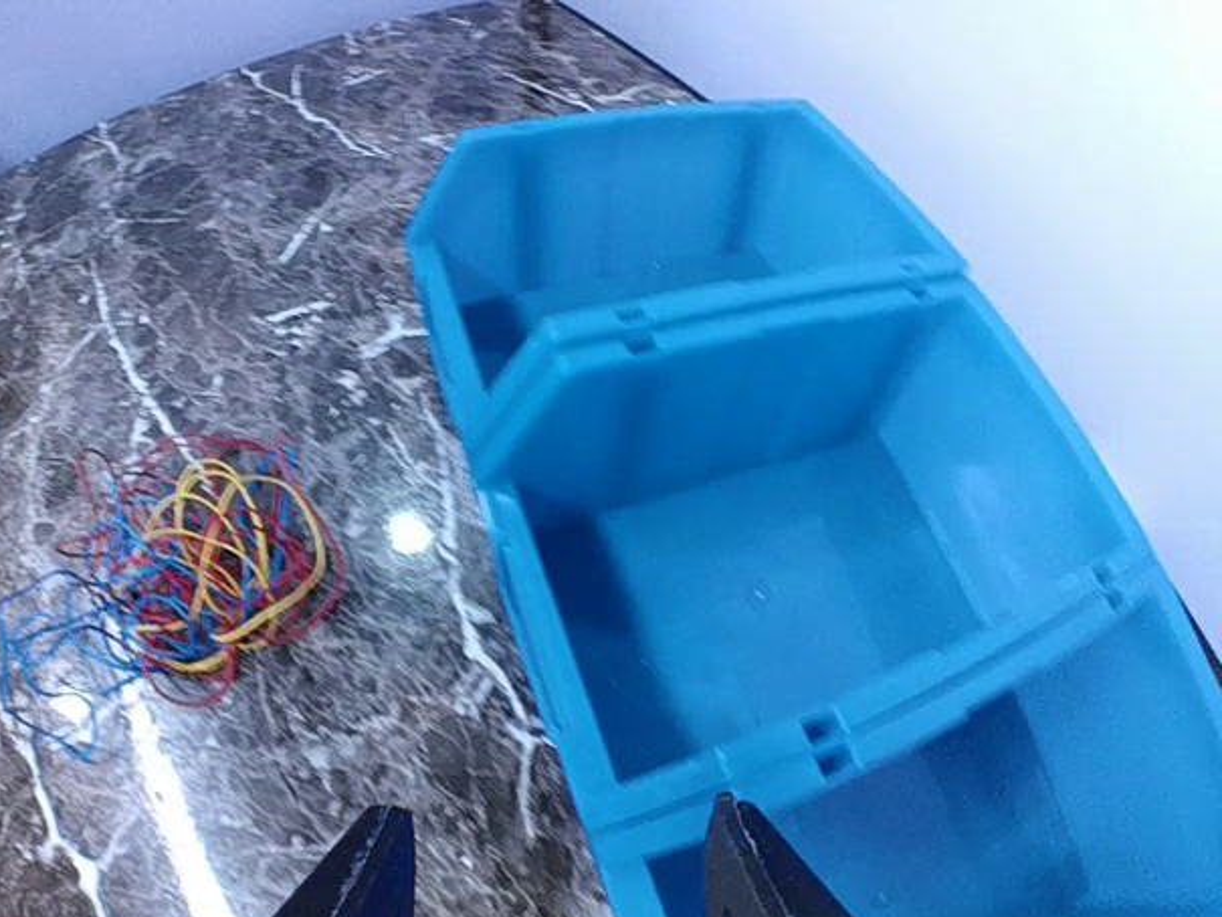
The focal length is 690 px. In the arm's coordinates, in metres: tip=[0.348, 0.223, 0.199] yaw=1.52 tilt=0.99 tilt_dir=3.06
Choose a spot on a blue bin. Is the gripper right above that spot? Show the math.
Blue bin: pixel (623, 207)
Going straight down, the gripper lands at: (539, 855)
Gap right in the picture ≈ 0.041 m
Gap up in the picture ≈ 0.320 m
Picture right, in the arm's axes = (cos(yaw), sin(yaw)) = (cos(1.52), sin(1.52)) = (0.051, 0.999)
Picture up, in the arm's axes = (-sin(yaw), cos(yaw)) = (-0.999, 0.051)
Move = gap right × picture right + gap up × picture up = 0.041 × (0.051, 0.999) + 0.320 × (-0.999, 0.051) = (-0.318, 0.057) m
New position = tip + move = (0.348, 0.223) + (-0.318, 0.057) = (0.030, 0.280) m
Length of the move = √((-0.318)² + 0.057²) = 0.323 m
Lined up (within 0.02 m)? 0.323 ≥ 0.02, so no
